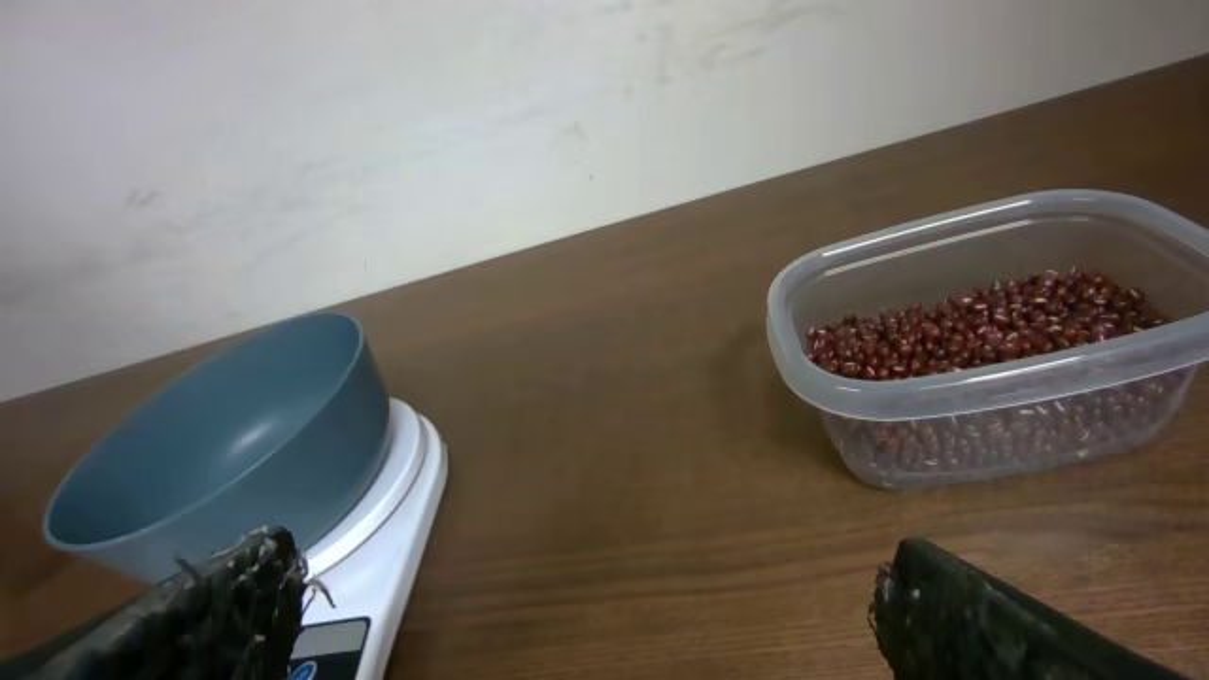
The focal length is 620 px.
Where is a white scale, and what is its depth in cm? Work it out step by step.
Position in the image: (363, 558)
Endpoints: (328, 534), (417, 563)
Apparent size = sqrt((417 - 328)^2 + (563 - 534)^2) = 94 px
Actual size: about 4.6 cm
Distance from the camera = focal length * actual size / apparent size = 620 * 4.6 / 94 = 30.3 cm
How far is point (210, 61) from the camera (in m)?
0.558
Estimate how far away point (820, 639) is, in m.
0.229
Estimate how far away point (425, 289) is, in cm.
64.0
